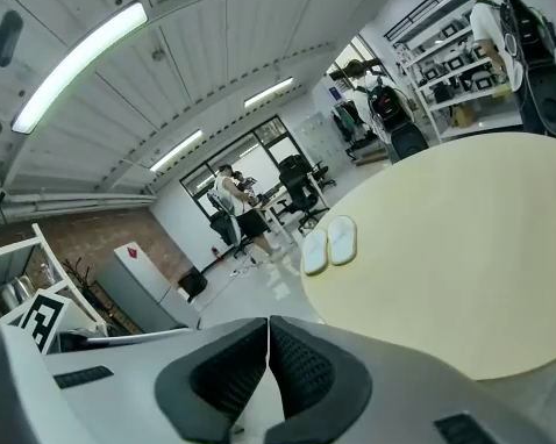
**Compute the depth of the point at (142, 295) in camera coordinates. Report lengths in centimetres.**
That's 167.0 cm.

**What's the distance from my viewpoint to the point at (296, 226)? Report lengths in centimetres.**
Estimated at 344.2 cm.

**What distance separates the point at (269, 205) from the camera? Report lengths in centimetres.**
About 269.3 cm.

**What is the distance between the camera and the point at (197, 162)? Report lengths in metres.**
Around 4.312 m.

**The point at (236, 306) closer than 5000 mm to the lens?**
yes

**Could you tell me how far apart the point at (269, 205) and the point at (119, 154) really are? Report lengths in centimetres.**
Around 261.3 cm, point to point.

